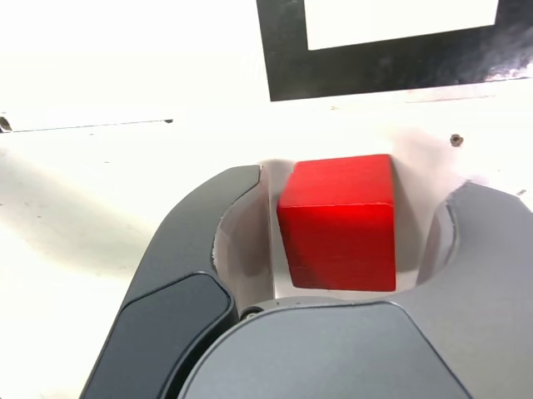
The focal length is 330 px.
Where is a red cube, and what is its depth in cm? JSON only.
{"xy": [338, 221], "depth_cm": 11.1}
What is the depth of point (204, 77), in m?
0.14
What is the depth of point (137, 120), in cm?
16.1
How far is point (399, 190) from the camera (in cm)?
14.1
